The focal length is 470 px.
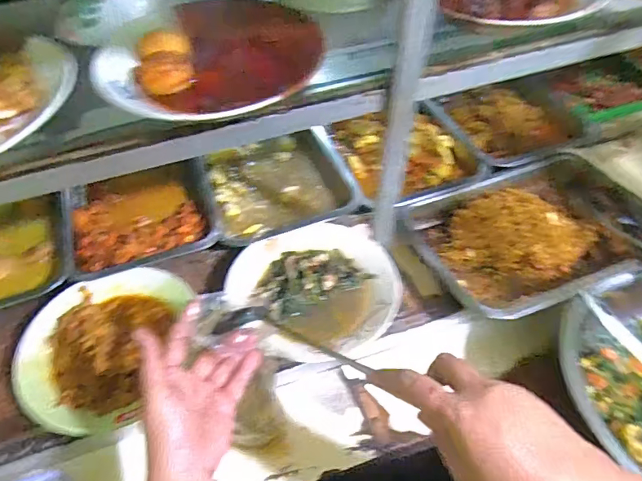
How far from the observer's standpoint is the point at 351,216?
2.223 feet

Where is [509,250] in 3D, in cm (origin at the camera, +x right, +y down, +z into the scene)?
(23.8, 1.4, 61.3)

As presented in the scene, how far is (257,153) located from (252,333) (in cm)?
40.8

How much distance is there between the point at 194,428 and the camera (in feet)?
1.19

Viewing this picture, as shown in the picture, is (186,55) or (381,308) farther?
(381,308)

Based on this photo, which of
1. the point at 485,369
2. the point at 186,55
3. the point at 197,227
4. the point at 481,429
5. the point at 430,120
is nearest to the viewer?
the point at 481,429

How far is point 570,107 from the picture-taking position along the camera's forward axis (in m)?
0.82

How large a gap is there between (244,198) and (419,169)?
0.26 meters

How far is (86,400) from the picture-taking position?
0.48 meters

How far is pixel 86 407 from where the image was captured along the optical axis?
47.8 cm

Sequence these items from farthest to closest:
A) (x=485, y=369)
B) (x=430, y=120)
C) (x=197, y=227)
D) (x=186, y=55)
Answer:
1. (x=430, y=120)
2. (x=197, y=227)
3. (x=485, y=369)
4. (x=186, y=55)

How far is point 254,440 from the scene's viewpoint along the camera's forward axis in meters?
0.49

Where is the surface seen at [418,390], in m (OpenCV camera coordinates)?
(0.064, 0.101, 0.316)

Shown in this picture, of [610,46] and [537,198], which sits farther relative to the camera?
[537,198]

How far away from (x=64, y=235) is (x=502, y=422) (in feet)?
1.90

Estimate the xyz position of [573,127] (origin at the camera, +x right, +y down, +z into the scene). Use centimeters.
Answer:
(41.0, -18.5, 79.7)

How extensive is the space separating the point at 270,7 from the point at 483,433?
0.41m

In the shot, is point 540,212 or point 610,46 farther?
point 540,212

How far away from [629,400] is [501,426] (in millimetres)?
359

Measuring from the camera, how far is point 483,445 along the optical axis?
28.2 centimetres

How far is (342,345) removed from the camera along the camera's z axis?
52.2cm

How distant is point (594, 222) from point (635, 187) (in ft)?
0.41

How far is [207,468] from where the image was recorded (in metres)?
0.36
